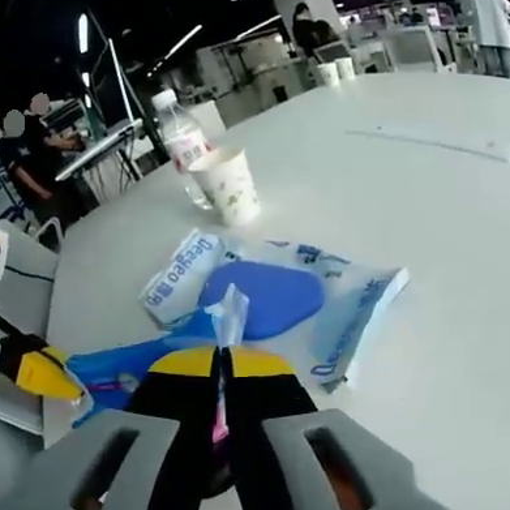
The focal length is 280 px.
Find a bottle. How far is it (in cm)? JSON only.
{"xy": [181, 135], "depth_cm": 34.4}
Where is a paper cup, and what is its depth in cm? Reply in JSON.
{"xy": [222, 175], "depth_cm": 29.0}
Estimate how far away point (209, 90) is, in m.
4.894
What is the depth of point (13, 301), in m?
0.325
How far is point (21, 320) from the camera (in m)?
0.311
